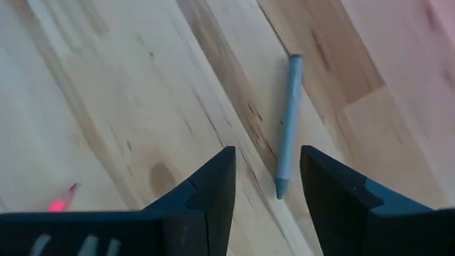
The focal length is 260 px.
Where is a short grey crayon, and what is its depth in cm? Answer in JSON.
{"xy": [286, 123], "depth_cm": 16.1}
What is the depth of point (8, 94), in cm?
18.1
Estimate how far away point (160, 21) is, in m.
0.169
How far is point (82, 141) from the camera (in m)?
0.177
